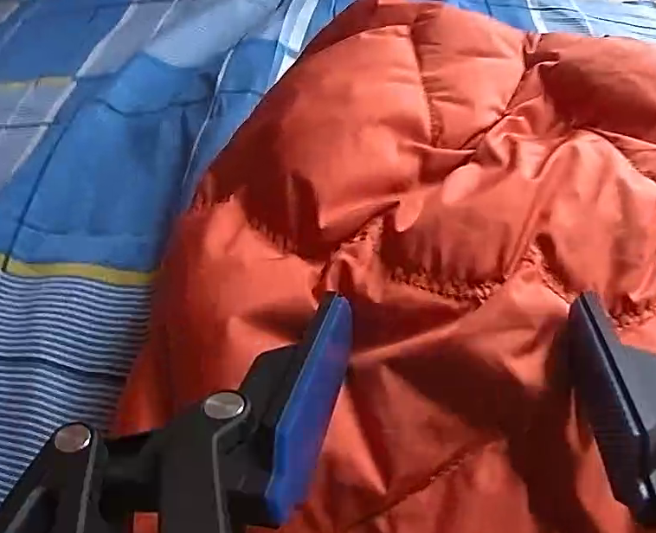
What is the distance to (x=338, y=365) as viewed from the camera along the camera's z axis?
0.351 ft

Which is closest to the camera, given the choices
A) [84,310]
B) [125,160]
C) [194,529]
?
[194,529]

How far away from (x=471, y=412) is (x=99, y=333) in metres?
0.149

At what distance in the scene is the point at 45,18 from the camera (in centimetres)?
39.0

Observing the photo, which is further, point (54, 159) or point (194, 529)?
point (54, 159)

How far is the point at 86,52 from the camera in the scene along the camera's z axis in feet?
1.111

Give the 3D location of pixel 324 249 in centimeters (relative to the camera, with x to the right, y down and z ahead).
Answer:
(-0.1, -0.5, 14.5)

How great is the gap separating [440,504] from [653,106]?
16.6 centimetres

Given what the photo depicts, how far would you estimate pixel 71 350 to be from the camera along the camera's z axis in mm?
193

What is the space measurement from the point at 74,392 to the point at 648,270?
0.651 ft

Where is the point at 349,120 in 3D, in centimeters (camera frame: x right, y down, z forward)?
(0.6, -4.6, 16.4)

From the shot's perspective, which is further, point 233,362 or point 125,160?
point 125,160

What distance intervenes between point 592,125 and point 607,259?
0.242 ft

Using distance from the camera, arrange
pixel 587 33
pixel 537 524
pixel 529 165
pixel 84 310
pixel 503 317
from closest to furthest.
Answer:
pixel 537 524 → pixel 503 317 → pixel 529 165 → pixel 84 310 → pixel 587 33

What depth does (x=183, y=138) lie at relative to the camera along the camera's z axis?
0.857ft

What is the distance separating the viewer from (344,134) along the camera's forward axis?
0.525 ft

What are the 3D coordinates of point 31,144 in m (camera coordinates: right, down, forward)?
(-0.178, -0.061, 0.274)

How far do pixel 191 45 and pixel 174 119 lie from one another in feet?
0.263

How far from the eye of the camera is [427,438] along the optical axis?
0.361 feet

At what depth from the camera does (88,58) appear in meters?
0.331

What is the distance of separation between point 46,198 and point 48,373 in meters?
0.096

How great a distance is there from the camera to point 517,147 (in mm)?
159

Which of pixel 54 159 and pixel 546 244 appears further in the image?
pixel 54 159
